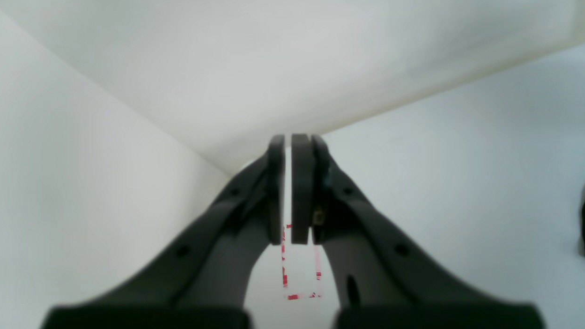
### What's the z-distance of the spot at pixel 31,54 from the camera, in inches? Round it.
20 inches

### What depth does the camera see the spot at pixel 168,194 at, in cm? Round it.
72 centimeters

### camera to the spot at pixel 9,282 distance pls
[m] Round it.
0.42 meters

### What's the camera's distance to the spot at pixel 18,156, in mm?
471 millimeters

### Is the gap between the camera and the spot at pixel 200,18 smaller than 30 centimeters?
no

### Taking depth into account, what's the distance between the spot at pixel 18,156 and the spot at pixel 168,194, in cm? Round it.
31 centimeters

